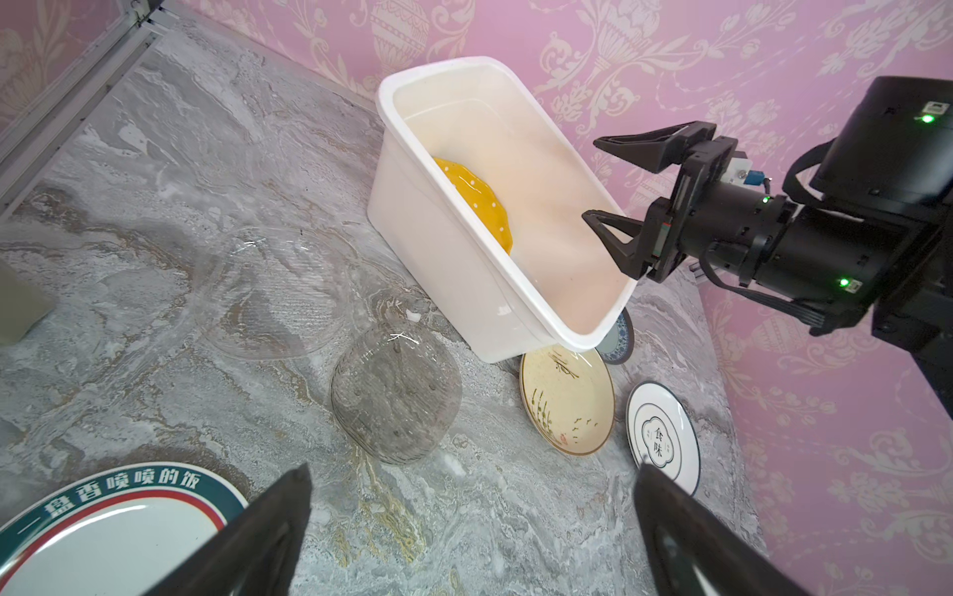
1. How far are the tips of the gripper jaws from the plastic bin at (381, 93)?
Around 0.332 m.
